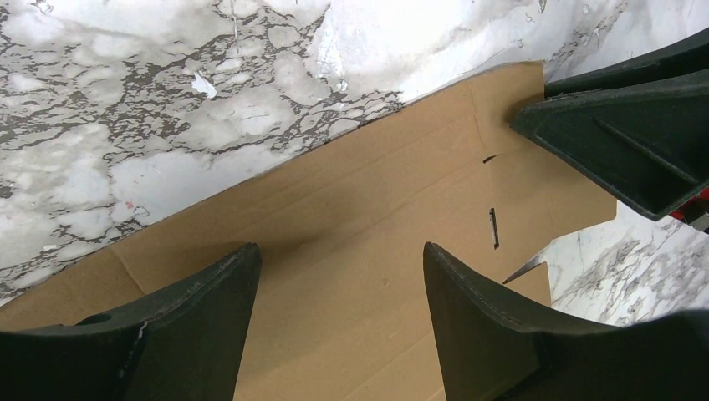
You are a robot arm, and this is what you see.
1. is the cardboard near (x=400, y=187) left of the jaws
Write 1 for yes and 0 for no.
0
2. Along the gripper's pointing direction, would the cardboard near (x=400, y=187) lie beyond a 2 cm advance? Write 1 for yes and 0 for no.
1
